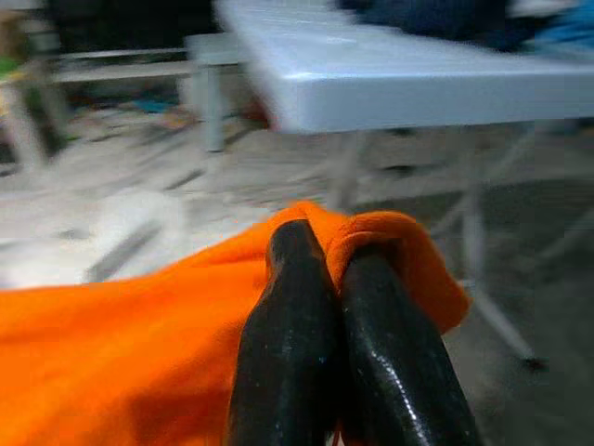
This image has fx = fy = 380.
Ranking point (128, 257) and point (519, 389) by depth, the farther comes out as point (128, 257).
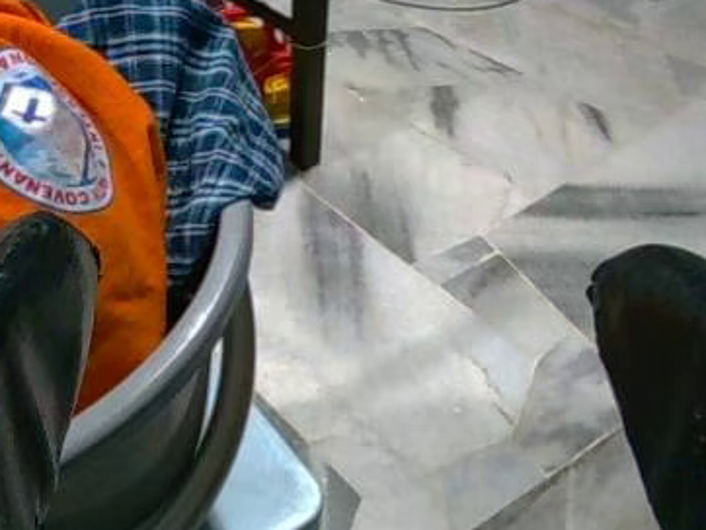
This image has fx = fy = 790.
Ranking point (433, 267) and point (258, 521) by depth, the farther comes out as point (433, 267).
